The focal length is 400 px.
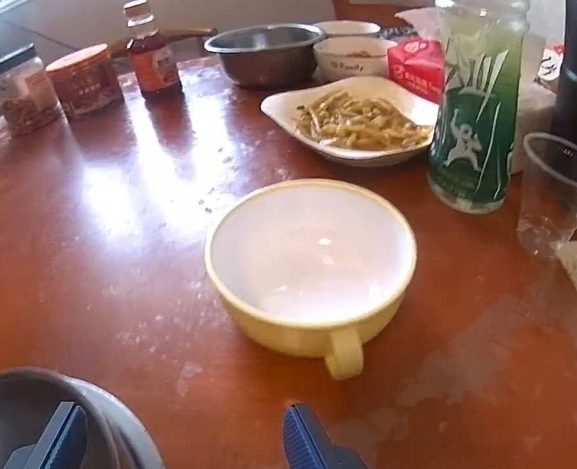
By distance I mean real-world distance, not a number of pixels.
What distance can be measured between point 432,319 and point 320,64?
1.184ft

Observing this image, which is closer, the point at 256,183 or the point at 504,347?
the point at 504,347

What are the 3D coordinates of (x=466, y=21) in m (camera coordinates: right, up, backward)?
(0.122, 0.140, -0.218)

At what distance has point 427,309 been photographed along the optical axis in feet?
0.771

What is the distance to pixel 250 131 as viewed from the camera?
42.5cm

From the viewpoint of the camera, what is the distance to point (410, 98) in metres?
0.410

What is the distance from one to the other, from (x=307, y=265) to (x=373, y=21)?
106.9 centimetres

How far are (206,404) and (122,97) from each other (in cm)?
52.7

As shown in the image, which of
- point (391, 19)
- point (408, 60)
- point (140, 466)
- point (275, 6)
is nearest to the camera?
point (140, 466)

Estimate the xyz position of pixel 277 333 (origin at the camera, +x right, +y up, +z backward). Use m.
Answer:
(-0.004, -0.045, -0.182)

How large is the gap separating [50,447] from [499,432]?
20.3cm

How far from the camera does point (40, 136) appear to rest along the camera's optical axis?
20.49 inches

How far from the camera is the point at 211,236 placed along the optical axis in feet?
0.728

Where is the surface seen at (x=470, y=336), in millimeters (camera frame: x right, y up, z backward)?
(111, -54, -218)

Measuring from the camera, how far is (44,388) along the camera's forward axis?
132 millimetres

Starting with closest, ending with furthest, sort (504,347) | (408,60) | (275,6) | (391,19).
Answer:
1. (504,347)
2. (408,60)
3. (391,19)
4. (275,6)

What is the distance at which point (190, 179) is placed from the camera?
1.184ft

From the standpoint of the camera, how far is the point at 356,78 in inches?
17.45

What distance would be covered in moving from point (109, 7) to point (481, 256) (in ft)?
4.540

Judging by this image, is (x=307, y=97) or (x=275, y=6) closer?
(x=307, y=97)

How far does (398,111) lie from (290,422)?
38.0 centimetres

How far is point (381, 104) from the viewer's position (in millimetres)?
423

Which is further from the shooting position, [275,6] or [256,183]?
[275,6]
